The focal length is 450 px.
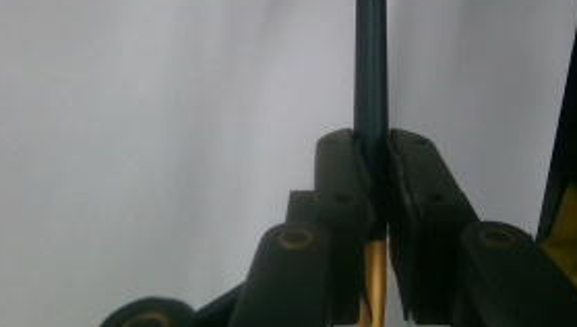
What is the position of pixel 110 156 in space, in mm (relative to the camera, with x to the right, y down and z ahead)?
(-71, -3, 187)

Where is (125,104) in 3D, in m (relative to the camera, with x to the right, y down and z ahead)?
(-0.067, -0.024, 0.189)

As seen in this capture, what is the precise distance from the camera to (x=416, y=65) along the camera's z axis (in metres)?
0.193

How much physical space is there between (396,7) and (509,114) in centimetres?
7.0

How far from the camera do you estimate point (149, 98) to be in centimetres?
19.0

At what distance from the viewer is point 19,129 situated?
0.616 feet

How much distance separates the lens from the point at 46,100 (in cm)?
18.9

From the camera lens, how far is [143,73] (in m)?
0.191

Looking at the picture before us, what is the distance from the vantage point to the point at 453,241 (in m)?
0.070

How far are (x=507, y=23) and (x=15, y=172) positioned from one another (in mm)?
219

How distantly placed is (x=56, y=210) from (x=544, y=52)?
0.219 meters

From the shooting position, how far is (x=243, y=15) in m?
0.195

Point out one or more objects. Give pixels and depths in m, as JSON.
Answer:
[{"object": "slim dark-blue stick", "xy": [371, 15], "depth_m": 0.093}]

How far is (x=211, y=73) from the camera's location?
7.54 inches

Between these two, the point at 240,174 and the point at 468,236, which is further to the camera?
the point at 240,174

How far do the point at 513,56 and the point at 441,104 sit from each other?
4.2 centimetres

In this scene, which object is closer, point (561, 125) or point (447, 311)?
point (447, 311)

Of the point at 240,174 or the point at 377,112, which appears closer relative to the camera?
the point at 377,112
